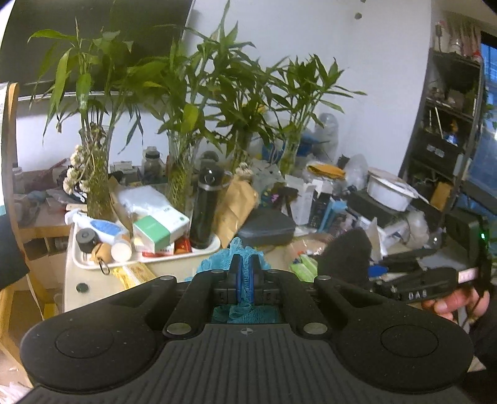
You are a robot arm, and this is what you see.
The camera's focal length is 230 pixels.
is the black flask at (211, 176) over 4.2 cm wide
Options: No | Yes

Yes

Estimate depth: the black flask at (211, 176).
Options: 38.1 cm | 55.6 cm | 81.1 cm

55.6 cm

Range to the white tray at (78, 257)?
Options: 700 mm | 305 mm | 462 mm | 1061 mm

462 mm

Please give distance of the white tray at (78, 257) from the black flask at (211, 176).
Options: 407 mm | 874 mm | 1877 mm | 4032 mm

407 mm

